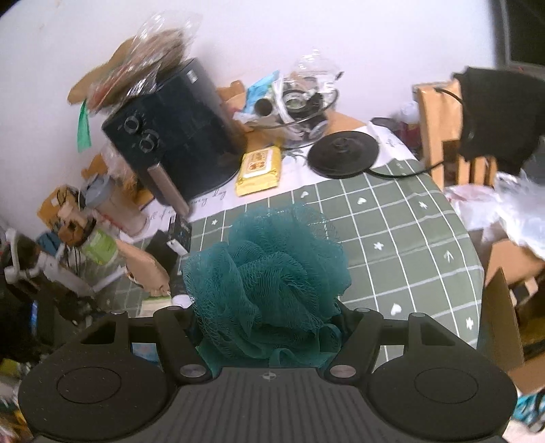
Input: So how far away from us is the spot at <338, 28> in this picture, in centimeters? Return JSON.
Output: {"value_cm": 53.7}
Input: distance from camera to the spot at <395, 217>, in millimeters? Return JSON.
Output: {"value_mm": 367}
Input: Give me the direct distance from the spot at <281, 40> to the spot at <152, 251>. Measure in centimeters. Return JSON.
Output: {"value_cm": 66.7}
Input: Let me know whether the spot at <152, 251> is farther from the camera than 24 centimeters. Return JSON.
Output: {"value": true}
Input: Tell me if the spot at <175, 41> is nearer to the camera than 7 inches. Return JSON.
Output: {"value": false}
